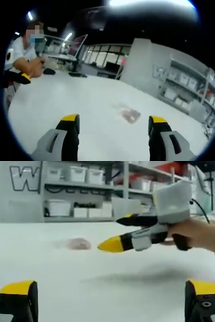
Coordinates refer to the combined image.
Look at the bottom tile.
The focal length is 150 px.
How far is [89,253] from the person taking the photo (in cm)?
44.2

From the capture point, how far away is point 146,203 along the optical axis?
3.61 metres

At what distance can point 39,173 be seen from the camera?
7.901ft

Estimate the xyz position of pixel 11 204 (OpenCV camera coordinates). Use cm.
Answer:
(-92.5, -31.9, 122.5)

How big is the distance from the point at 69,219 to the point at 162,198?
2328 mm

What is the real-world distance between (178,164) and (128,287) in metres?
5.28

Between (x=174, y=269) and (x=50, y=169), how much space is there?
238.8 cm

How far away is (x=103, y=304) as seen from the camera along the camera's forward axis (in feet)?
0.66

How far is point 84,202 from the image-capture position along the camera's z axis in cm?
299.2

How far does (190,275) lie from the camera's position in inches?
11.10

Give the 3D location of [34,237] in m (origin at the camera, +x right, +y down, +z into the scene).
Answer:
(-0.309, -0.006, 0.598)

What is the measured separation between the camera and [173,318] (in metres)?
0.16

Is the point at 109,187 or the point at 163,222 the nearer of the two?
the point at 163,222

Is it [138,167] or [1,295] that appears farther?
[138,167]

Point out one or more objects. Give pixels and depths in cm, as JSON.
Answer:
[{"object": "broad white table", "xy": [94, 295], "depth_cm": 22.2}]

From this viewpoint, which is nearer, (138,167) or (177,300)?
(177,300)

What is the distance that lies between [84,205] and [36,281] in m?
2.88

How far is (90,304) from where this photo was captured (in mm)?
199
